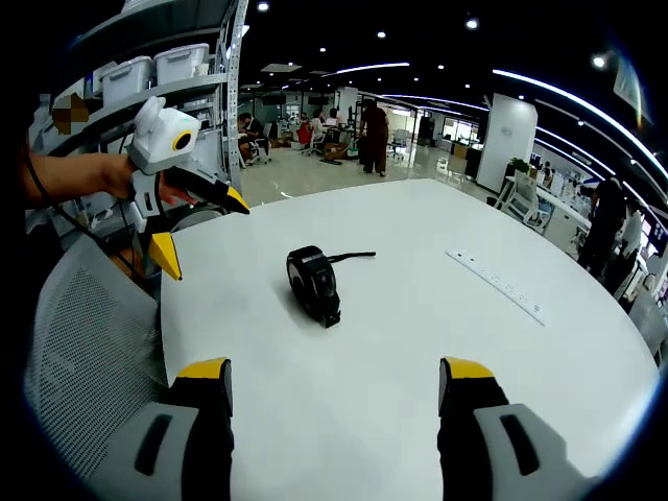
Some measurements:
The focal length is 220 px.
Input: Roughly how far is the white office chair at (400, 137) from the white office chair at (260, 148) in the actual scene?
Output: Just about 139.5 in.
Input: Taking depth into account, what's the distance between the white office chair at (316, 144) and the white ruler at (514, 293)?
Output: That's roughly 212.4 in.
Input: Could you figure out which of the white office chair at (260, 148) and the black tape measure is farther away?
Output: The white office chair is more distant.
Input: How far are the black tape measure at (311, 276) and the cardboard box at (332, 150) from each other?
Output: Around 194.1 in.
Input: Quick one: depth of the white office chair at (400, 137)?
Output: The depth is 198.8 in.
